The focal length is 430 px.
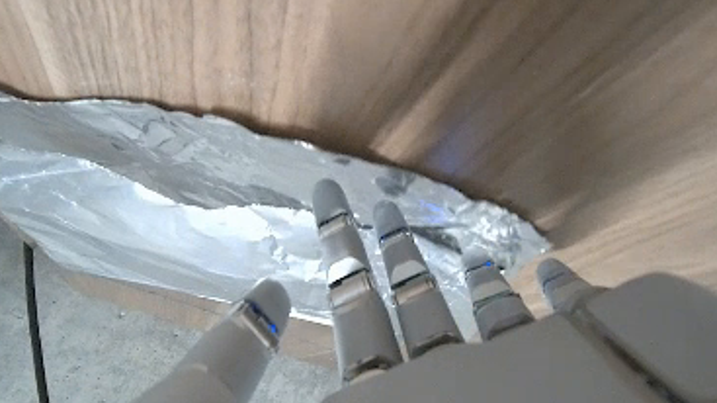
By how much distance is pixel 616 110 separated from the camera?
13.1 cm

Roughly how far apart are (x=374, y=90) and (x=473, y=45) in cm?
3.8

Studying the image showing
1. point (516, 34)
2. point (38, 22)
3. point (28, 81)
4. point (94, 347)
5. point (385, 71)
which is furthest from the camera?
point (94, 347)

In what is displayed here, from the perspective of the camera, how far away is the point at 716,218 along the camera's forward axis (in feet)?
0.538

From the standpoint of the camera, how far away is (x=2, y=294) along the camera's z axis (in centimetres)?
68.2

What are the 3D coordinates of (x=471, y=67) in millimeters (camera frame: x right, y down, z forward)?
(34, -36, 131)

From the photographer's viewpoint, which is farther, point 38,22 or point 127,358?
point 127,358

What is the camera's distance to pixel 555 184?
0.170 metres

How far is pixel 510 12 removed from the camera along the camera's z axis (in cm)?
11.2

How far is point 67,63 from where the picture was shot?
0.177 metres

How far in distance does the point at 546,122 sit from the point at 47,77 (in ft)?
0.641

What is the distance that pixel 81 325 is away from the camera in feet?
2.322

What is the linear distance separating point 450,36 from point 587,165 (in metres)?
0.073

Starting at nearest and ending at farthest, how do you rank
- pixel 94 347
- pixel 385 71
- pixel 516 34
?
pixel 516 34 → pixel 385 71 → pixel 94 347

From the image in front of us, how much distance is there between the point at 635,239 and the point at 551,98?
10.0 cm

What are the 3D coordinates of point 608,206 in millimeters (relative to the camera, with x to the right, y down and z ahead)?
(104, 2, 175)

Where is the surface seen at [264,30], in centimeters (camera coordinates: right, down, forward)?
(-2.8, -4.8, 13.9)

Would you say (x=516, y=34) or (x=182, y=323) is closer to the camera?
(x=516, y=34)

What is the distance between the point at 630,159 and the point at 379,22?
0.319ft

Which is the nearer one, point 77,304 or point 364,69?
point 364,69

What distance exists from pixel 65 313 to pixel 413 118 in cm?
75.4

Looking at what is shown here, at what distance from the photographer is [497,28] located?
11.7 centimetres

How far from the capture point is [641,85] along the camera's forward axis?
12.1 cm
